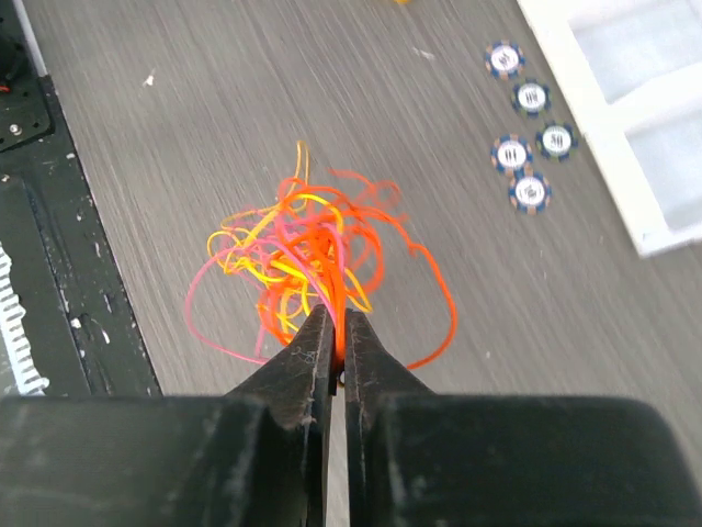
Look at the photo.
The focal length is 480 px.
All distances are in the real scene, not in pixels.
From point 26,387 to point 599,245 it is 56.3 cm.
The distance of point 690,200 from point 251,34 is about 47.1 cm.
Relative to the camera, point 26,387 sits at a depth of 45.0 cm.
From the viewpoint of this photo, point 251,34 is 51.0 cm away.
